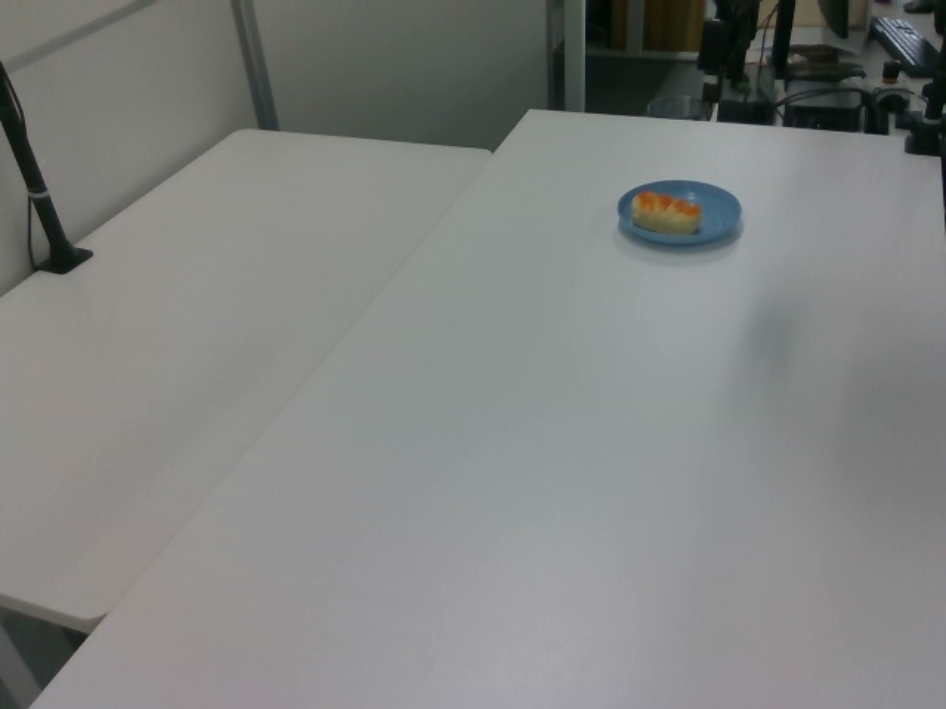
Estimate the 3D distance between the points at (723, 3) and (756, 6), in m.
0.101
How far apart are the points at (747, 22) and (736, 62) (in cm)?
7.2
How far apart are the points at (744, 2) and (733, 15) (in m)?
0.019
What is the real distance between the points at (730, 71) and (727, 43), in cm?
9.0
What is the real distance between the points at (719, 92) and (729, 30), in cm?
7.3
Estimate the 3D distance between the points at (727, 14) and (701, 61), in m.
0.061
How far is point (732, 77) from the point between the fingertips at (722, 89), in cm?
4.4
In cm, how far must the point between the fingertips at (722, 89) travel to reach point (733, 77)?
4.4
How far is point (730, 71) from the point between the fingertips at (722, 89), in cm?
4.5
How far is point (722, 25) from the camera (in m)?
1.046
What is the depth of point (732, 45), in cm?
108.2
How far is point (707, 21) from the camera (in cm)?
105.5
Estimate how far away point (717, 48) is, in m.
1.059
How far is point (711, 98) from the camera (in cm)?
111.1
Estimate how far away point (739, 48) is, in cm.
116.0
